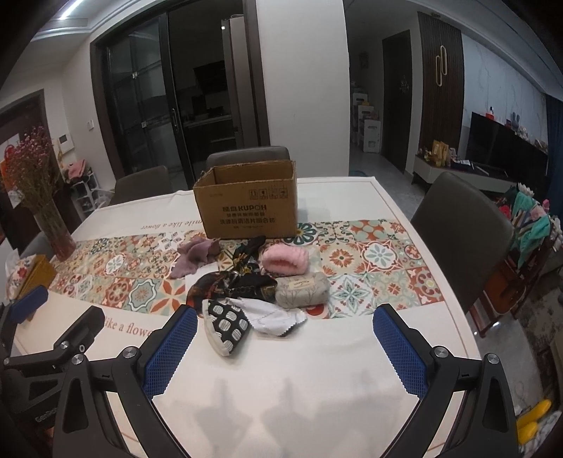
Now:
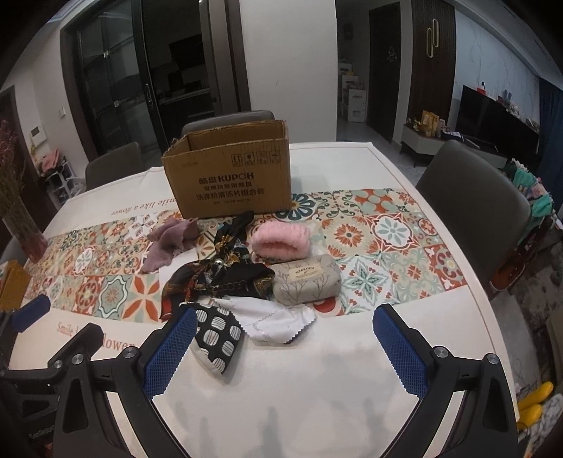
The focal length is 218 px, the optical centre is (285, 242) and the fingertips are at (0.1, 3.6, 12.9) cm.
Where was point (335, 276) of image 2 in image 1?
[323, 288]
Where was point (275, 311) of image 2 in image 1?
[275, 311]
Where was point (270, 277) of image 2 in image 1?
[273, 285]
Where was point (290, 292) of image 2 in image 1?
[287, 297]
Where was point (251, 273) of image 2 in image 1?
[259, 281]
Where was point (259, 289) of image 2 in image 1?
[264, 294]
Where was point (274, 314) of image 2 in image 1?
[274, 313]
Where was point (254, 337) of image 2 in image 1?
[257, 329]
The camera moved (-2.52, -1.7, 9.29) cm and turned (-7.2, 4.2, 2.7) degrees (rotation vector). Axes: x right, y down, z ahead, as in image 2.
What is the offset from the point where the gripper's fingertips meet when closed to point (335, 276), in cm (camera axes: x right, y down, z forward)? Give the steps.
In image 1: (323, 288)
Lens distortion: small
With the camera's turn undone = (323, 288) rotated by (7.2, -4.2, -2.7) degrees = (308, 258)
Disparity in x = 308 − 335 = -27 px
Pixels from centre = 308 − 285 = 23 px
Depth = (focal length × move right − pixels from centre × move ahead) / disparity = (218 × (-2.52) − 23 × 9.29) / (-27) = (-549.36 − 213.67) / (-27) = -763.03 / (-27) = 28.3 cm
Right of the camera ≈ 6.7 cm
Down from the camera ≈ 4.5 cm
From the fingertips = (right, down, depth) − fingertips = (6.7, 4.5, 28.3) − (0.1, 3.6, 12.9) = (6.6, 0.9, 15.4) cm
Would the fingertips close on that exact spot? no
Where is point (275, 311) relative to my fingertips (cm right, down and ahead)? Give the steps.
In image 1: (275, 311)
Lens distortion: small
With the camera's turn undone = (275, 311) rotated by (7.2, -4.2, -2.7) degrees = (262, 283)
Disparity in y = 283 − 311 = -28 px
Pixels from centre = 283 − 242 = 41 px
Depth = (focal length × move down − pixels from centre × move ahead) / disparity = (218 × (-1.7) − 41 × 9.29) / (-28) = (-370.6 − 380.89) / (-28) = -751.49 / (-28) = 26.8 cm
Right of the camera ≈ -1.2 cm
Down from the camera ≈ 8.9 cm
From the fingertips = (right, down, depth) − fingertips = (-1.2, 8.9, 26.8) − (0.1, 3.6, 12.9) = (-1.3, 5.3, 13.9) cm
Would the fingertips close on that exact spot? no
